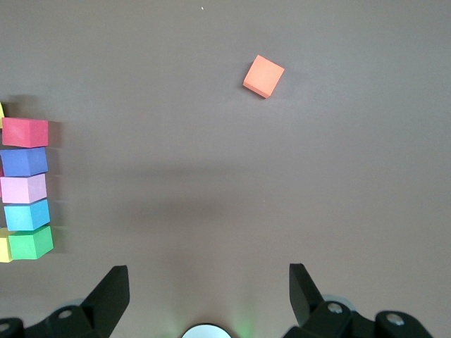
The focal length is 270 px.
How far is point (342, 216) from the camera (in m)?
0.652
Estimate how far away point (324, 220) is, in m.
0.656
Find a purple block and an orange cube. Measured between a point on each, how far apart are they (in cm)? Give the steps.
Purple block: pixel (25, 190), depth ≈ 60.9 cm
Orange cube: pixel (263, 75), depth ≈ 54.8 cm
Difference in the image plane ≈ 57.9 cm
Depth difference = 60.9 - 54.8 = 6.1 cm
Straight-line distance = √(difference in the image plane² + depth difference²) = √(57.9² + 6.1²) = 58.2 cm
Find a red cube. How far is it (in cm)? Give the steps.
Location: (25, 133)
Opposite edges: (25, 118), (25, 147)
Size in the image = 147 - 118 = 29 px
Actual size ≈ 6.2 cm
Depth = focal length × actual size / size in the image = 270 × 6.2 / 29 = 57.7 cm
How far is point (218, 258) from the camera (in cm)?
68.4
